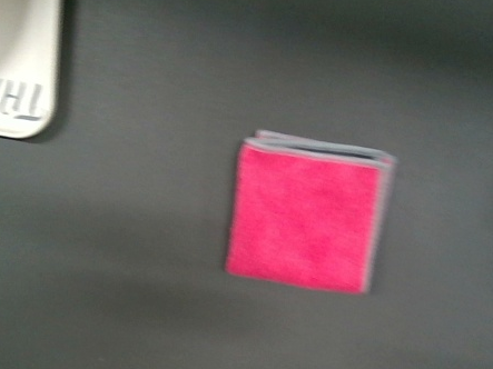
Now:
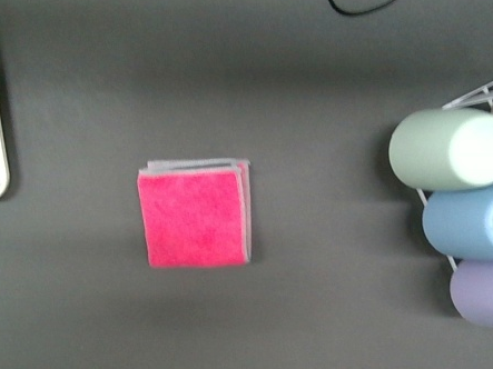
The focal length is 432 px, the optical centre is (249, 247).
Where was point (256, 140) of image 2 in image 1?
[411, 132]
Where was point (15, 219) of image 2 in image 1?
[47, 171]
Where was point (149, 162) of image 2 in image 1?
[260, 132]
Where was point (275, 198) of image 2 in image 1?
[415, 214]
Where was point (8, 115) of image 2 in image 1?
[72, 24]
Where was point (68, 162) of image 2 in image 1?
[142, 108]
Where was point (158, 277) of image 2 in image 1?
[230, 288]
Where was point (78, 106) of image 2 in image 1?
[176, 32]
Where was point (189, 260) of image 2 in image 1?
[284, 275]
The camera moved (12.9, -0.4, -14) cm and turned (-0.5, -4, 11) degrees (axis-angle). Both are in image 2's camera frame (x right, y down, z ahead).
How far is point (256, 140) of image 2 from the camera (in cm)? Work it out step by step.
Match in image 1: (411, 132)
Lens distortion: small
With the camera's turn undone = (411, 132) rotated by (0.5, 4, -11) degrees = (420, 92)
Shift in x = 420 - 256 = 164 px
Pixels from centre = 420 - 249 = 171 px
Depth = (focal length × move right - pixels from centre × move ahead) / shift = (432 × 12.9 - 171 × (-14)) / 164 = (5572.8 - (-2394)) / 164 = 7966.8 / 164 = 48.6 cm
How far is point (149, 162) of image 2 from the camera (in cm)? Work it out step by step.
Match in image 1: (260, 132)
Lens distortion: small
With the camera's turn undone = (260, 132) rotated by (0.5, 4, -11) degrees = (267, 125)
Shift in x = 267 - 149 = 118 px
Pixels from centre = 267 - 249 = 18 px
Depth = (focal length × move right - pixels from centre × move ahead) / shift = (432 × 12.9 - 18 × (-14)) / 118 = (5572.8 - (-252)) / 118 = 5824.8 / 118 = 49.4 cm
